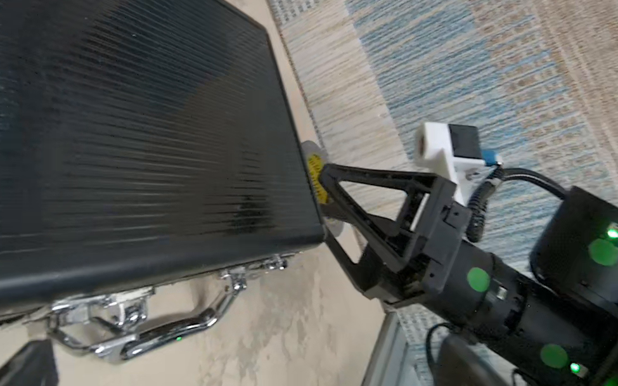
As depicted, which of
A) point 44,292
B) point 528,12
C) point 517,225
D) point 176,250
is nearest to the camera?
point 44,292

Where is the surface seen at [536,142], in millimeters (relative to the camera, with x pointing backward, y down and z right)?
(-580, -65, 280)

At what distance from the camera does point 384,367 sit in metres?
0.58

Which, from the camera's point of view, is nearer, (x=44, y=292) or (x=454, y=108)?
(x=44, y=292)

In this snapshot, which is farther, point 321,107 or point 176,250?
point 321,107

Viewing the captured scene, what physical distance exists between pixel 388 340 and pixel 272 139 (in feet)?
1.25

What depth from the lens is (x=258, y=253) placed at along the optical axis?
0.28 meters

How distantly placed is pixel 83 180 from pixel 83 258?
0.03m

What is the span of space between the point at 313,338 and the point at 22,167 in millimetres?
349

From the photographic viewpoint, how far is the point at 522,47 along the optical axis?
55.9 cm

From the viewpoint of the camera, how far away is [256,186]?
30.0cm

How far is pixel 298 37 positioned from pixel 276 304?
41.8 cm

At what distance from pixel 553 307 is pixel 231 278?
22.6 cm

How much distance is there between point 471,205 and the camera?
36.8 centimetres

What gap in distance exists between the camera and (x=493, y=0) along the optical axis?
0.56 m

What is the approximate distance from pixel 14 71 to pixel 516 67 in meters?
0.57

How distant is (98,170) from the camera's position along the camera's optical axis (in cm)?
18.1

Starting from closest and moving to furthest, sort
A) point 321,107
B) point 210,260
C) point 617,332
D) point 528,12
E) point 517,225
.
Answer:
point 210,260 → point 617,332 → point 528,12 → point 517,225 → point 321,107

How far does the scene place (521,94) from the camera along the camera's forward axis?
572 millimetres

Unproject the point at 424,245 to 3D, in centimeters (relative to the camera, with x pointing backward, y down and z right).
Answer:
(-30.7, 3.0, 7.4)

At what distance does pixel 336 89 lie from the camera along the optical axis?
2.164 ft

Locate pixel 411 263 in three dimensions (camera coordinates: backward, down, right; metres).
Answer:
(-0.309, 0.041, 0.065)

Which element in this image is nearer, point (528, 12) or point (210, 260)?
point (210, 260)
